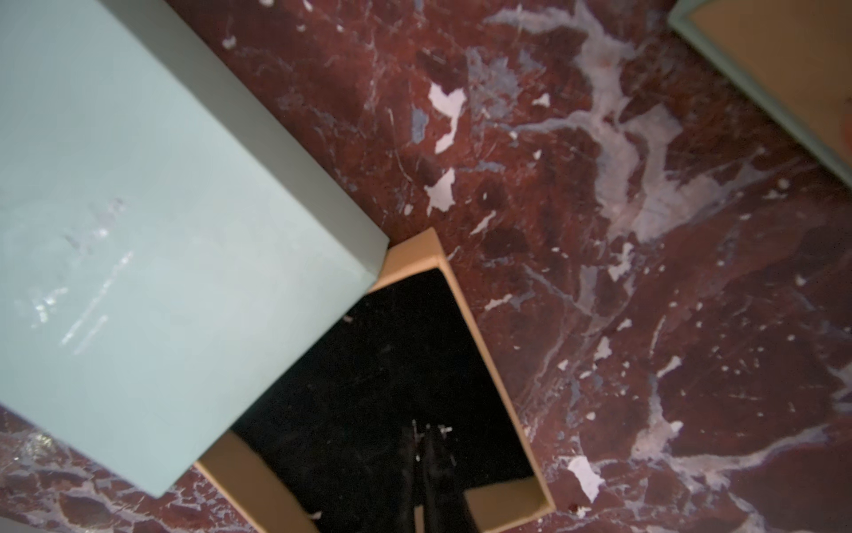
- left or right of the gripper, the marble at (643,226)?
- right
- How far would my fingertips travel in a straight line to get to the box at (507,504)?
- about 3.8 cm
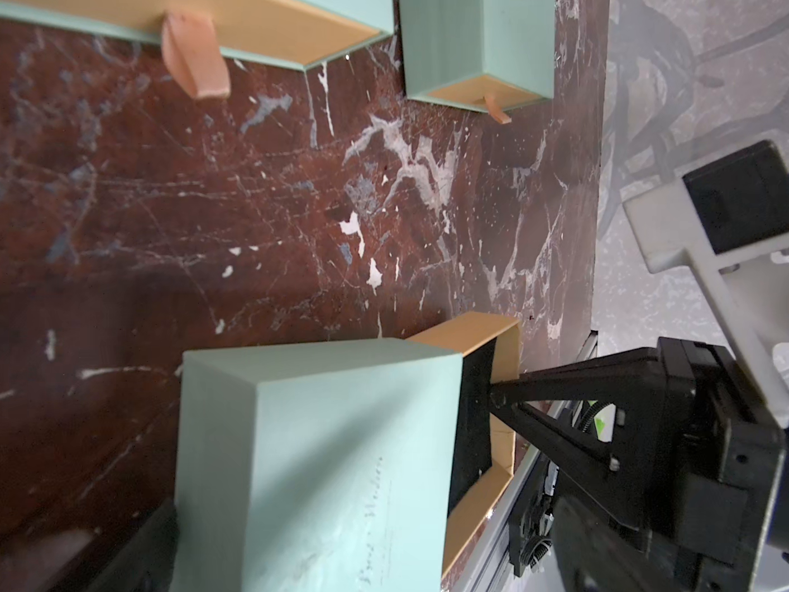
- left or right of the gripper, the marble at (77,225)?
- left
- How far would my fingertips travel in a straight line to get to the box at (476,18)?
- about 15.9 cm
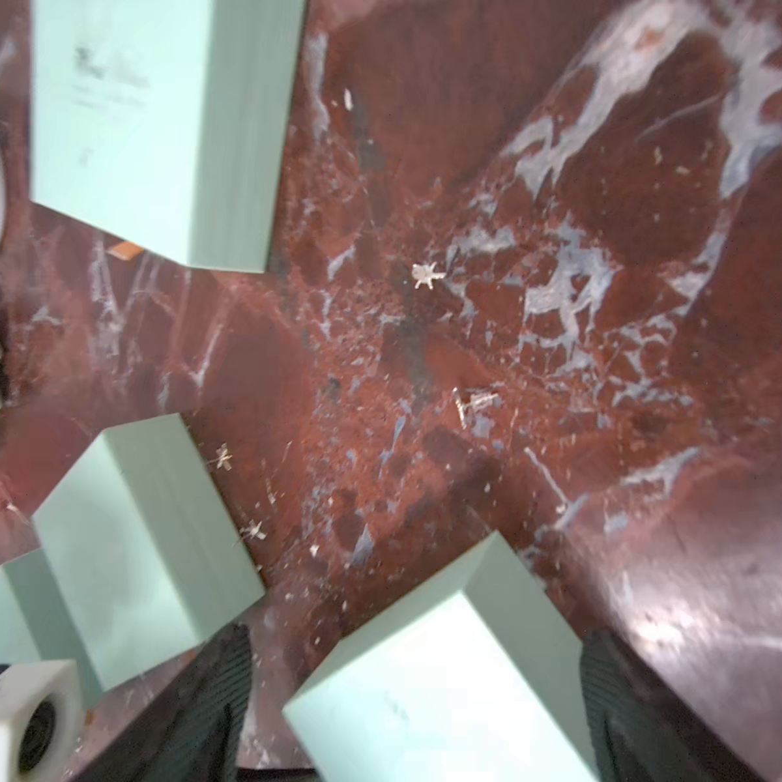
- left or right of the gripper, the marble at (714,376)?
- right
